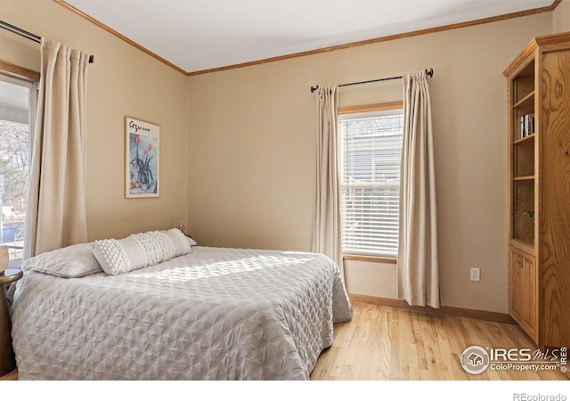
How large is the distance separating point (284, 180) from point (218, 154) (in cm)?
92

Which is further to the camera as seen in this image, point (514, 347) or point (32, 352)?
point (514, 347)

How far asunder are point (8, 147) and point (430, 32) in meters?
3.62

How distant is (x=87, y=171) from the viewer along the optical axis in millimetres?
2830

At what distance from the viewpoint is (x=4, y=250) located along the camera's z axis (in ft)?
6.80

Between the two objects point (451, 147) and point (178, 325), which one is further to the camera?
point (451, 147)

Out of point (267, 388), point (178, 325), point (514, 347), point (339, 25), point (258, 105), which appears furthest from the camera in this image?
point (258, 105)

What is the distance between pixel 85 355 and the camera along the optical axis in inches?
73.3

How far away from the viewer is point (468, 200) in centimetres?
295

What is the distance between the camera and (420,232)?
2969mm

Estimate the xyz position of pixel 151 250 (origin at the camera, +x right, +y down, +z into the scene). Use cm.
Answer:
(-107, 40, 261)

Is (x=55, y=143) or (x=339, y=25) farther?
(x=339, y=25)

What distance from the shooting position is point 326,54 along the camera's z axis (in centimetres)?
343

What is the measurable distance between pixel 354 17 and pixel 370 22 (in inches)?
7.5

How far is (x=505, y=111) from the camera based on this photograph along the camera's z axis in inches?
111

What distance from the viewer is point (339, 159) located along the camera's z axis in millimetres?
3457

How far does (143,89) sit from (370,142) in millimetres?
2424

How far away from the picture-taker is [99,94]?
2.92 meters

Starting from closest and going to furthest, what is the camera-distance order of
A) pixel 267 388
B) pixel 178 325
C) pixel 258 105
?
pixel 267 388, pixel 178 325, pixel 258 105

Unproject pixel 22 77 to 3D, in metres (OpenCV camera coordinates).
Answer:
(-1.92, -0.90, 2.38)

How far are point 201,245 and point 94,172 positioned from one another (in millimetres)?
1551

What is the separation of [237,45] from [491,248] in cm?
311

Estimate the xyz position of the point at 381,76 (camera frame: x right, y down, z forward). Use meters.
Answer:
(0.96, -1.23, 3.22)
